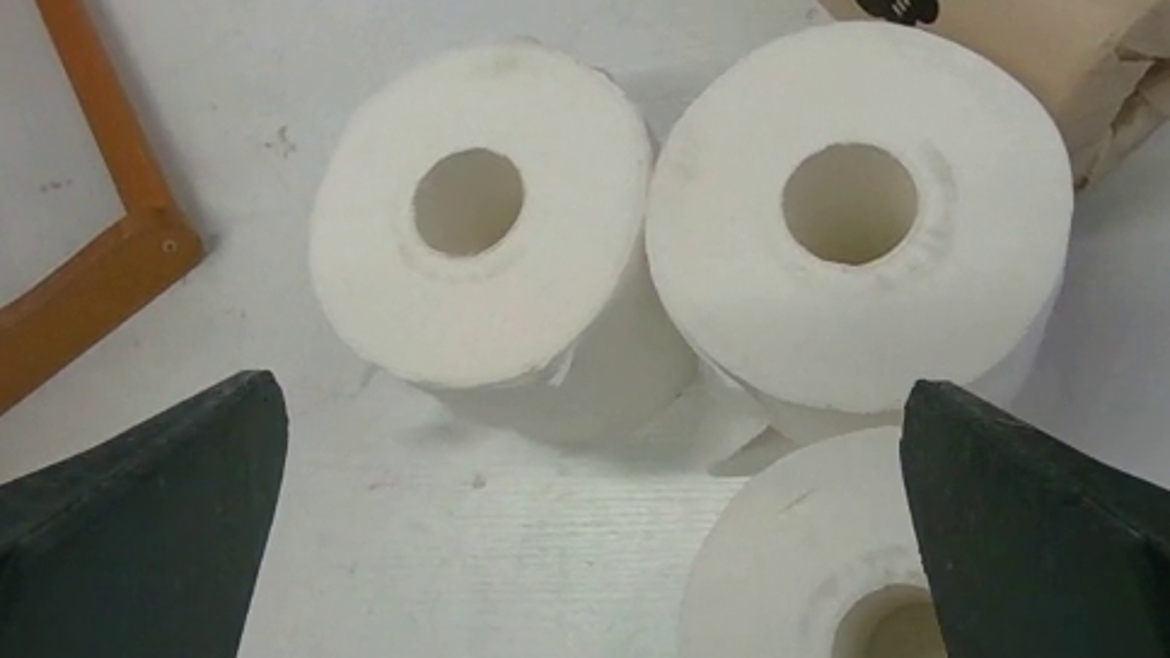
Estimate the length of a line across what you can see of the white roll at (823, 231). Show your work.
True size ≈ 10.8 cm
Edges: (654, 265), (1069, 183)
Size in pixels = √((1069 − 654)² + (265 − 183)²) = 423 px
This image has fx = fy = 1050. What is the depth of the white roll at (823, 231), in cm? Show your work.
Distance = focal length × true size / size in pixels = 1050 × 10.8 / 423 = 26.8 cm
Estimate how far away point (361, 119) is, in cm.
33.5
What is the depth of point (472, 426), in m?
0.40
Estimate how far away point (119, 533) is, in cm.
9.8
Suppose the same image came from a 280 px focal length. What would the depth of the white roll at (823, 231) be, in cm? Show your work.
Distance = focal length × true size / size in pixels = 280 × 10.8 / 423 = 7.1 cm
